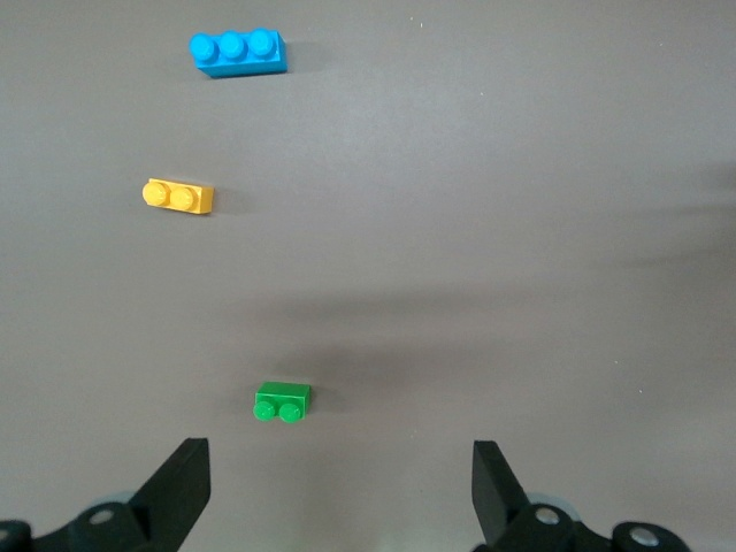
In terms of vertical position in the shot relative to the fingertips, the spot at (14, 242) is further up.
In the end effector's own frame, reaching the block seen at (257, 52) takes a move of 0.112 m to the left, 0.277 m up and 0.331 m forward.
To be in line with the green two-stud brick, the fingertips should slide 0.105 m to the left.
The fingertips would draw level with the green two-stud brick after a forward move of 0.382 m.
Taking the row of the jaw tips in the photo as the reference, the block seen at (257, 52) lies above it.
